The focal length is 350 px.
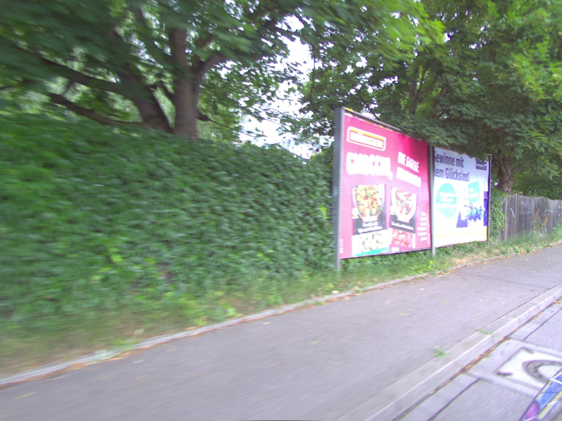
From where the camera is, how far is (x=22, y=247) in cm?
320

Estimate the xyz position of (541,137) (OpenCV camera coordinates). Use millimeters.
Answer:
(5197, -1409, 6952)

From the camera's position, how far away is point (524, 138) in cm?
679

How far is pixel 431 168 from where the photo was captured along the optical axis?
28.6 ft

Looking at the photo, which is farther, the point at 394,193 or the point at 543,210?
the point at 543,210

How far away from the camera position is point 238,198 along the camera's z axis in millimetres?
4967

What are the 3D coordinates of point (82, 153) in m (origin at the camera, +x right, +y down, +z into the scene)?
(-2.11, -0.59, 3.71)

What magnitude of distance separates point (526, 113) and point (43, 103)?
8.27 meters

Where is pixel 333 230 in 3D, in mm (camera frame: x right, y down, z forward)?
(938, 345, 6271)

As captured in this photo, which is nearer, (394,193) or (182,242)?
(182,242)

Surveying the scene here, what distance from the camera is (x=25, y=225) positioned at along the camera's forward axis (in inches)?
127

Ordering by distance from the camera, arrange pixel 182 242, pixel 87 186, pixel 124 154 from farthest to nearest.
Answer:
pixel 182 242 → pixel 124 154 → pixel 87 186

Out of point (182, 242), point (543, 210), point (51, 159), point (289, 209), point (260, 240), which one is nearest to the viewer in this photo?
point (51, 159)

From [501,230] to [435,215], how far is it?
15.5ft

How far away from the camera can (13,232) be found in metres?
3.21

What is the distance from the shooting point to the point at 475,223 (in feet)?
34.2

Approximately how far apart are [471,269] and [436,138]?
9.33 ft

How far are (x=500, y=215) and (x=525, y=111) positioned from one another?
635cm

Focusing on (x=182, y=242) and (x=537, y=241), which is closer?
(x=182, y=242)

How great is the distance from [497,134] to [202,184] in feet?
21.9

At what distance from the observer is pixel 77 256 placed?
350 centimetres

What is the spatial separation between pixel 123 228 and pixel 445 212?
8135 millimetres

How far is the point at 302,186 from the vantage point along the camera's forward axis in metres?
5.90
